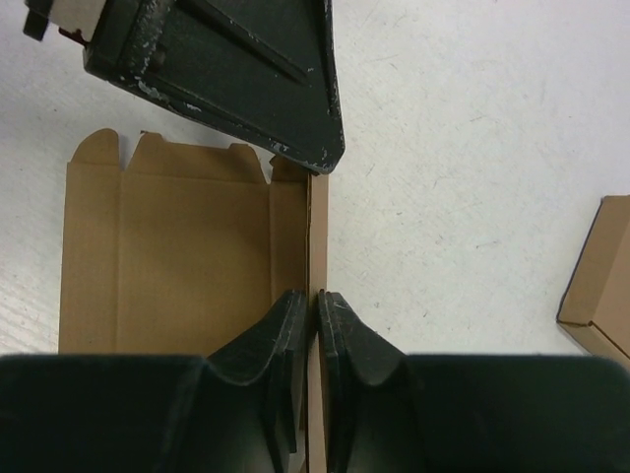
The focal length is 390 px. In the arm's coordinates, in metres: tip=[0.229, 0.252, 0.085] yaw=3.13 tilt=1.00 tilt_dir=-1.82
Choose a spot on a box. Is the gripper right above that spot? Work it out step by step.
Box: at (182, 245)
Going straight down, the gripper lands at: (257, 278)
Error right in the picture ≈ -0.042 m
Error up in the picture ≈ 0.019 m
Picture right, in the arm's axes = (cos(yaw), sin(yaw)) = (cos(3.13), sin(3.13)) = (-1.000, 0.012)
Picture up, in the arm's axes = (-sin(yaw), cos(yaw)) = (-0.012, -1.000)
Move = error right × picture right + error up × picture up = -0.042 × (-1.000, 0.012) + 0.019 × (-0.012, -1.000) = (0.042, -0.020) m
Target = tip + move = (0.229, 0.252) + (0.042, -0.020) = (0.271, 0.232) m
Length of the move = √(0.042² + (-0.020)²) = 0.047 m
Lined up (within 0.02 m)? 0.047 ≥ 0.02, so no
